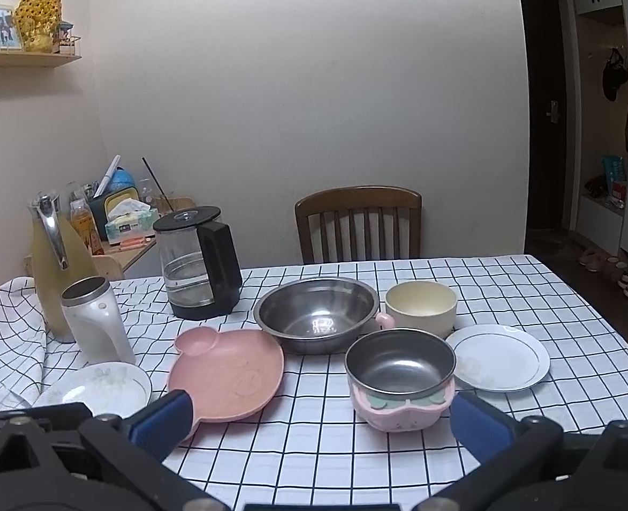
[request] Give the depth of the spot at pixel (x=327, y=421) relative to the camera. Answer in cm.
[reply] 44.0 cm
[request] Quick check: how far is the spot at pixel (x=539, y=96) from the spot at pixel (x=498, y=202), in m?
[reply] 1.863 m
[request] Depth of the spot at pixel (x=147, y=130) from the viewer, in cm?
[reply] 139.4 cm
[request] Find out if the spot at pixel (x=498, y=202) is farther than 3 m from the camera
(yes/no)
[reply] no
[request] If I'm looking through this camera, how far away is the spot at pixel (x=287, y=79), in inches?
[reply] 51.7 in
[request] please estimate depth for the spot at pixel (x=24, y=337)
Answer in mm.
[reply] 658 mm
